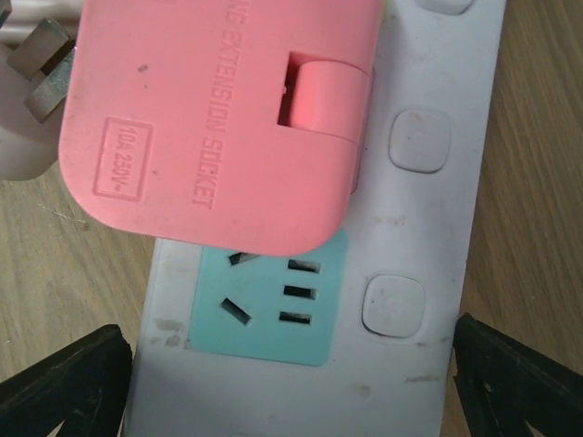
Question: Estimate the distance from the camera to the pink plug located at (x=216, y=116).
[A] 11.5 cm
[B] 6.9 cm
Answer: [B] 6.9 cm

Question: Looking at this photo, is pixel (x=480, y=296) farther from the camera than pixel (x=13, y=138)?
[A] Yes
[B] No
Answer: [A] Yes

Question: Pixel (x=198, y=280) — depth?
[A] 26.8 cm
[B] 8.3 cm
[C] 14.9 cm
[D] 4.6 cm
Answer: [B] 8.3 cm

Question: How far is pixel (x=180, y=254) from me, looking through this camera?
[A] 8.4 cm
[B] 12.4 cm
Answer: [A] 8.4 cm

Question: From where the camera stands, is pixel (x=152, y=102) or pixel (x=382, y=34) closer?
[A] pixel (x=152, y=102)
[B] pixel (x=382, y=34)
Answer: [A] pixel (x=152, y=102)

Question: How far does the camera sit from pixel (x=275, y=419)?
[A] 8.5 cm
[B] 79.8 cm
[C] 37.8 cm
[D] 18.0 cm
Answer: [A] 8.5 cm

